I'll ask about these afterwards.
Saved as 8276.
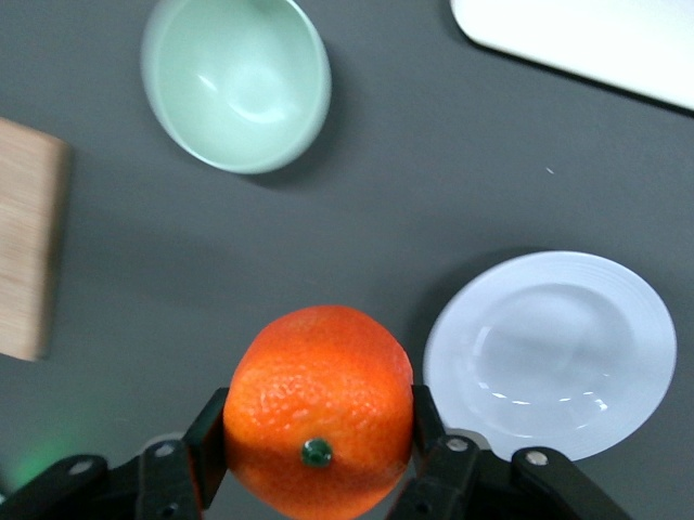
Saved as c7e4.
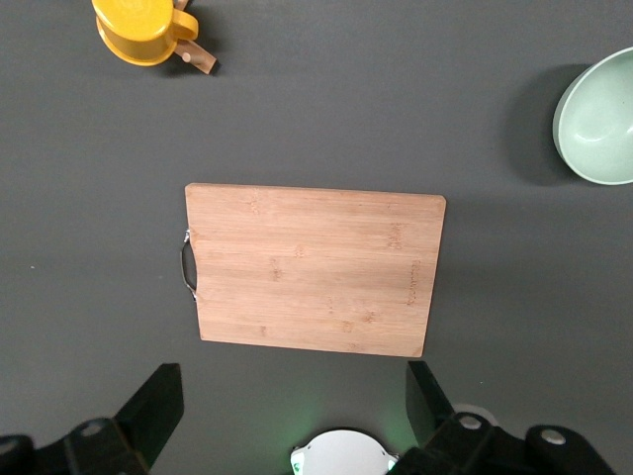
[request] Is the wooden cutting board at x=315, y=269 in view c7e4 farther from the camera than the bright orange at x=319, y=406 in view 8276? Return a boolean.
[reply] True
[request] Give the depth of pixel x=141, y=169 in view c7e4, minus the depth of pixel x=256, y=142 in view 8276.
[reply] 14.3 centimeters
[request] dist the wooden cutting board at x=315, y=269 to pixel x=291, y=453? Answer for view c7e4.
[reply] 35.9 centimeters
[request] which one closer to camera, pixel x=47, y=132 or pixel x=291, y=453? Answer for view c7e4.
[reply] Pixel x=47, y=132
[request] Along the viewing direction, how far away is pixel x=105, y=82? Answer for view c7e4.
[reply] 46.6 centimeters
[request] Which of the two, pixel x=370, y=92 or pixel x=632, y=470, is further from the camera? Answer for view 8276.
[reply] Pixel x=632, y=470
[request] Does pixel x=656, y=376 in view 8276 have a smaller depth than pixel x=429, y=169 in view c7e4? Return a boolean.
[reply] True
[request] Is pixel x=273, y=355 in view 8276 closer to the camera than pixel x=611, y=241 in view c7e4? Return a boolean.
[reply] True
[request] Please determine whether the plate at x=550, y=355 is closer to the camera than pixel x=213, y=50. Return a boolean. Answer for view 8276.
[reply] False
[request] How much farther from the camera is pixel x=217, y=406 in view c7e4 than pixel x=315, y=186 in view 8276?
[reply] 25.0 centimeters
